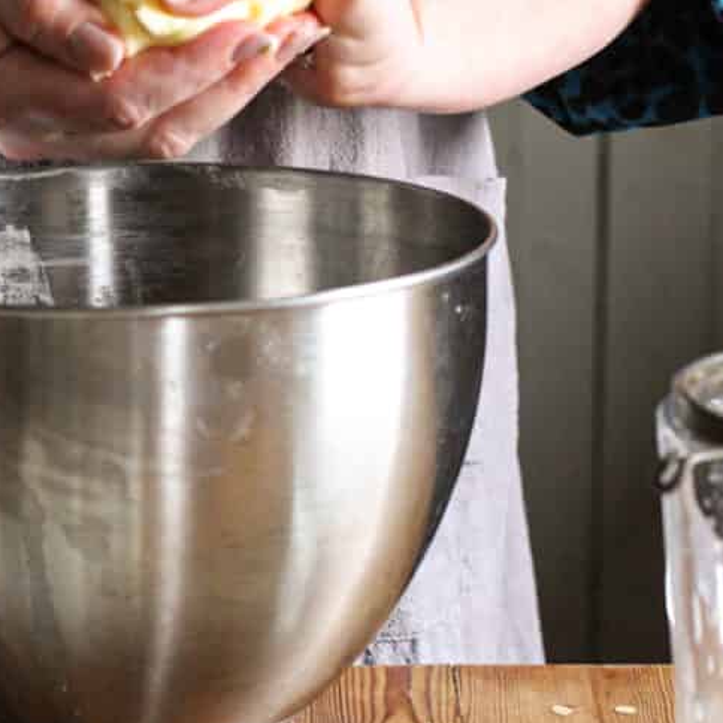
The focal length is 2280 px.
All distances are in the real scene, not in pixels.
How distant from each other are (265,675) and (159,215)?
239mm

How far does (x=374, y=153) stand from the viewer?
3.54 ft

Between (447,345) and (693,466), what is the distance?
12 centimetres

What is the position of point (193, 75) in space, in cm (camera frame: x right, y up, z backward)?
(-6, 10, -84)

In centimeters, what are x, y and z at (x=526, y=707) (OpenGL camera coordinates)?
(7, -14, -91)

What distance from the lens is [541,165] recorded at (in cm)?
234

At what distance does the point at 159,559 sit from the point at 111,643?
0.13 feet

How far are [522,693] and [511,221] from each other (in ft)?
4.84

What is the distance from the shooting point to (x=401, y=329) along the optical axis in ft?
2.48

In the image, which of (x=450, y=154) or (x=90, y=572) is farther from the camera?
(x=450, y=154)

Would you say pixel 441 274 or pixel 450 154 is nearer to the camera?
pixel 441 274

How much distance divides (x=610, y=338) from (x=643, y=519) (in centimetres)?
21

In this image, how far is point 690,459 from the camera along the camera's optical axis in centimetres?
70

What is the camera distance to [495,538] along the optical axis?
3.86ft

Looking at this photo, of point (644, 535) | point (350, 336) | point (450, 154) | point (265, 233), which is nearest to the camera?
point (350, 336)

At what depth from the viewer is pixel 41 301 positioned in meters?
0.95

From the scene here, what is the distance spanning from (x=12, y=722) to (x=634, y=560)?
5.74 ft

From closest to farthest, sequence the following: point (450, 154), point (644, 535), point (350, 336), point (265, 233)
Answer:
point (350, 336) → point (265, 233) → point (450, 154) → point (644, 535)

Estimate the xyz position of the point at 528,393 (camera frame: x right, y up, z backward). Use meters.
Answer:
(0.18, -0.03, -2.43)

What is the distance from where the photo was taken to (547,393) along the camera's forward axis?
7.94 ft

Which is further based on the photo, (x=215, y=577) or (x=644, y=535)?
(x=644, y=535)

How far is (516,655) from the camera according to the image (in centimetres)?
122

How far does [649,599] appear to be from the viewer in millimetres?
2512
